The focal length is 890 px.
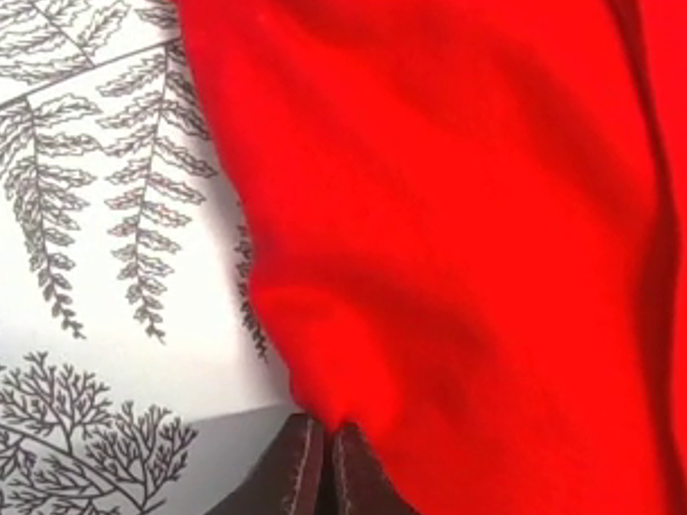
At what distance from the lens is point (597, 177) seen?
0.17 m

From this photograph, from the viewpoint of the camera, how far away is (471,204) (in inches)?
6.19

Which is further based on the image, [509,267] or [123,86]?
[509,267]

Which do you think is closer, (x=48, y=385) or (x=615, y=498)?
(x=48, y=385)

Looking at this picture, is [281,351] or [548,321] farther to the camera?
[548,321]

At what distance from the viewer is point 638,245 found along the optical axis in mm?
173

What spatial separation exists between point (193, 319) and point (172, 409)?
1.5 centimetres

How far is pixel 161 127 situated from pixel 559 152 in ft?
0.24

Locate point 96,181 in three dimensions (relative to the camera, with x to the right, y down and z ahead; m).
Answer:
(-0.037, -0.011, 0.135)

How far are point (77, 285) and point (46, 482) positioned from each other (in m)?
0.03

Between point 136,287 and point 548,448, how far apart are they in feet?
0.27

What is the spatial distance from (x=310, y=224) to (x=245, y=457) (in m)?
0.04

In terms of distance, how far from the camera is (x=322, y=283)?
0.472 ft

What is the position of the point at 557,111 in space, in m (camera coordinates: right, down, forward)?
(0.038, -0.026, 0.163)

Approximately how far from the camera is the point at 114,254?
0.14m

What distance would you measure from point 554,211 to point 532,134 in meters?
0.01

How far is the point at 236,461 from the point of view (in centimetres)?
14.5

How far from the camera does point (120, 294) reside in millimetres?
136

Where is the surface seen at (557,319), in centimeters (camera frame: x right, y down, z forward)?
(4.0, 1.2, 16.5)

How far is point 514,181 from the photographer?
0.16 metres

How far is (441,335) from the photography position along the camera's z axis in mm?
153
